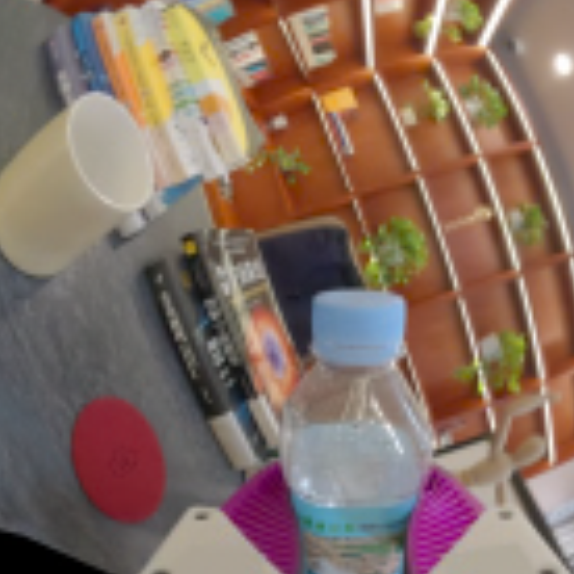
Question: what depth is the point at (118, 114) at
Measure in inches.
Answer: 7.7 inches.

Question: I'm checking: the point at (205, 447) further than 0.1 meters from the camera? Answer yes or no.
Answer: Yes.

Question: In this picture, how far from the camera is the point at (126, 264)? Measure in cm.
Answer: 30.0 centimeters.

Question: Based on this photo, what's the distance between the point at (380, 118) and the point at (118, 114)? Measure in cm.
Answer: 241.8 centimeters.

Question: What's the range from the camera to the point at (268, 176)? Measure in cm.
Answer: 234.7 centimeters.

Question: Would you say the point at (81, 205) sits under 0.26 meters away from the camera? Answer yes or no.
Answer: Yes.

